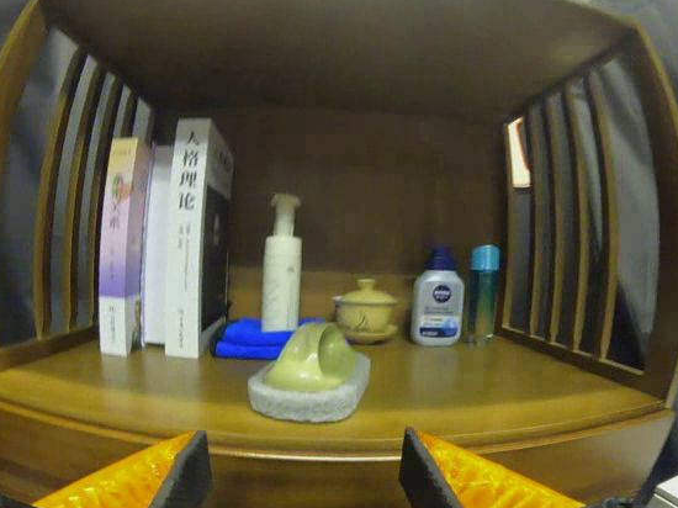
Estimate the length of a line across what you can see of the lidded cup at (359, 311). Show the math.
Actual size ≈ 7.4 cm
Opposite edges: (333, 311), (396, 311)
Size in the image = 396 - 333 = 63 px
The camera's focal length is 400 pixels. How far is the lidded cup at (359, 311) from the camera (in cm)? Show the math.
Distance from the camera = focal length * actual size / size in the image = 400 * 7.4 / 63 = 47.0 cm
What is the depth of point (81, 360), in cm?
31.8
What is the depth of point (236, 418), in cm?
23.8
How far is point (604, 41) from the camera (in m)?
0.241
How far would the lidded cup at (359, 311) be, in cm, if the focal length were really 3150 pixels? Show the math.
Distance from the camera = focal length * actual size / size in the image = 3150 * 7.4 / 63 = 370.0 cm
